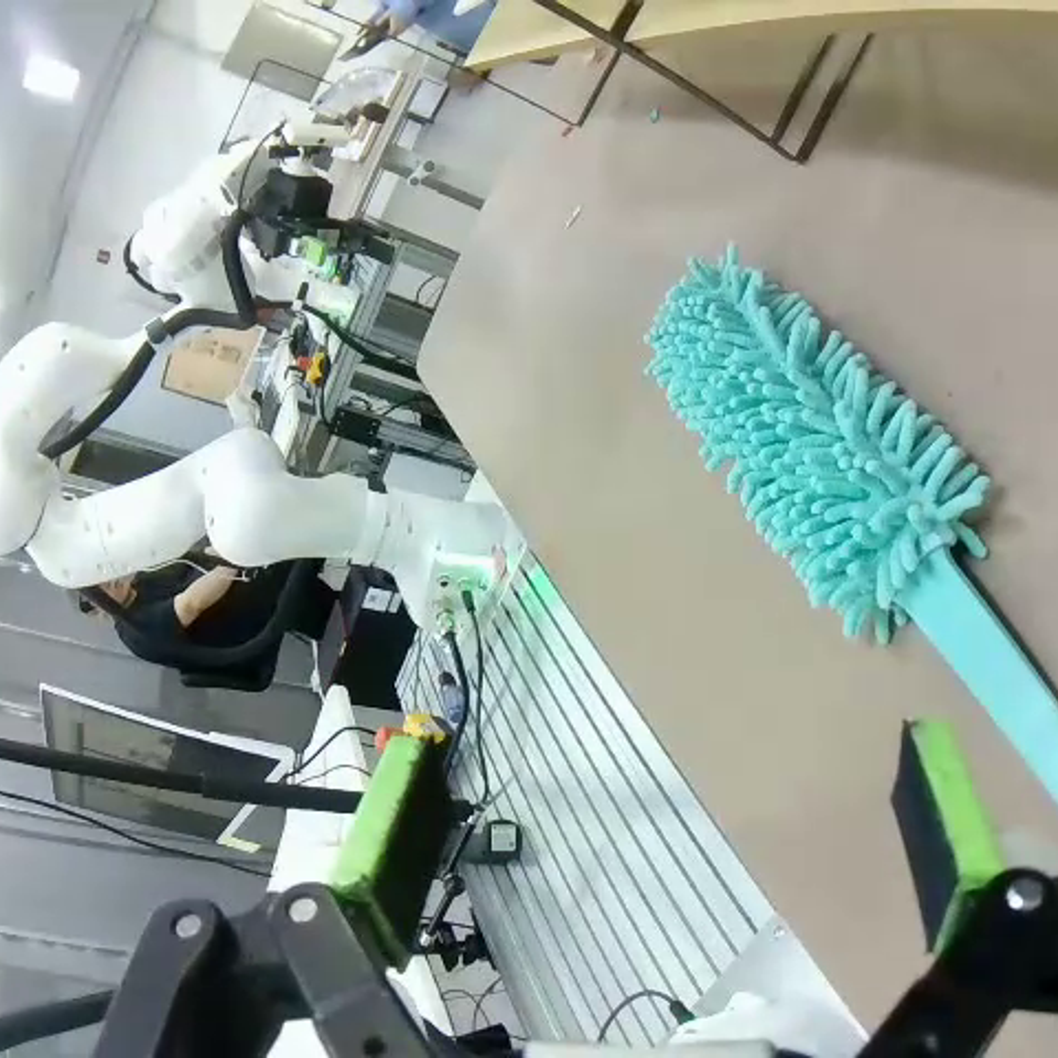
I need the width of the fluffy blue duster.
=> 10.8 cm
Between the teal duster handle at [937, 600] and the fluffy blue duster at [849, 479], how far is it?
=> 8.3 cm
